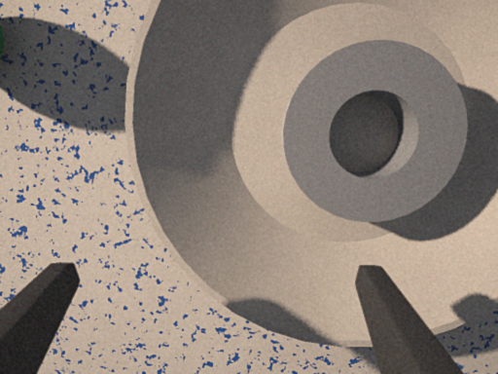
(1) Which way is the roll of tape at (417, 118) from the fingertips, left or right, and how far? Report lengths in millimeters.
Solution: 71mm to the right
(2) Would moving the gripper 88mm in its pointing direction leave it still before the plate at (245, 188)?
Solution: No
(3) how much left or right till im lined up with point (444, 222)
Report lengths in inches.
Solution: 3.7in to the right
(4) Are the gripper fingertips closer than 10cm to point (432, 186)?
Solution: Yes
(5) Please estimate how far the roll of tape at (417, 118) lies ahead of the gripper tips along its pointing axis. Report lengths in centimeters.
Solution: 3.7cm
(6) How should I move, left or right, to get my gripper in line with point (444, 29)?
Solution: Right
